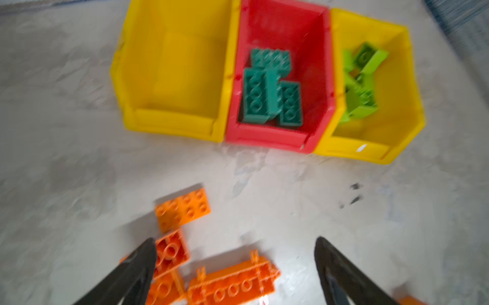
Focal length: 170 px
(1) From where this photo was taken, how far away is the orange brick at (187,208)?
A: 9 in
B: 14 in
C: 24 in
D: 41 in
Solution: A
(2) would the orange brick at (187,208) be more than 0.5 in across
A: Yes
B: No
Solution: A
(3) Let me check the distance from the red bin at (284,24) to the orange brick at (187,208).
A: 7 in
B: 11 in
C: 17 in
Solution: B
